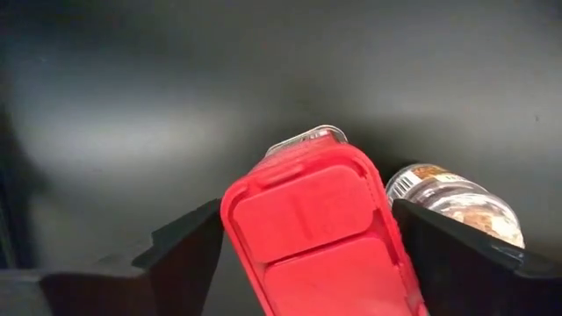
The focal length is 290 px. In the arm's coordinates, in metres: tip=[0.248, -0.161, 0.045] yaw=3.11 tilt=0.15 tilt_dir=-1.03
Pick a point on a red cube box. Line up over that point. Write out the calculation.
Red cube box: pixel (307, 220)
Spot straight below the gripper: (309, 210)
Error right in the picture ~ -0.001 m
Error up in the picture ~ 0.009 m, after correcting for the viewing angle (in raw pixels, the point is below the landing spot)
Picture right, in the arm's axes = (cos(yaw), sin(yaw)) = (cos(3.11), sin(3.11)) = (-1.000, 0.032)
Picture up, in the arm's axes = (-sin(yaw), cos(yaw)) = (-0.032, -1.000)
Move = error right * picture right + error up * picture up = -0.001 * (-1.000, 0.032) + 0.009 * (-0.032, -1.000) = (0.001, -0.009) m
New position = tip + move = (0.248, -0.161) + (0.001, -0.009) = (0.249, -0.170) m
Distance to move = sqrt(0.001**2 + (-0.009)**2) = 0.009 m
Lined up before moving (within 0.02 m)? 0.009 < 0.02, so yes
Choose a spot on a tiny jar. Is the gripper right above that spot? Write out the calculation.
Tiny jar: pixel (457, 197)
Spot straight below the gripper: (309, 210)
Error right in the picture ~ 0.054 m
Error up in the picture ~ 0.006 m
Picture right, in the arm's axes = (cos(yaw), sin(yaw)) = (cos(3.11), sin(3.11)) = (-1.000, 0.032)
Picture up, in the arm's axes = (-sin(yaw), cos(yaw)) = (-0.032, -1.000)
Move = error right * picture right + error up * picture up = 0.054 * (-1.000, 0.032) + 0.006 * (-0.032, -1.000) = (-0.054, -0.004) m
New position = tip + move = (0.248, -0.161) + (-0.054, -0.004) = (0.194, -0.165) m
Distance to move = sqrt((-0.054)**2 + (-0.004)**2) = 0.054 m
Lined up (within 0.02 m)? 0.054 >= 0.02, so no
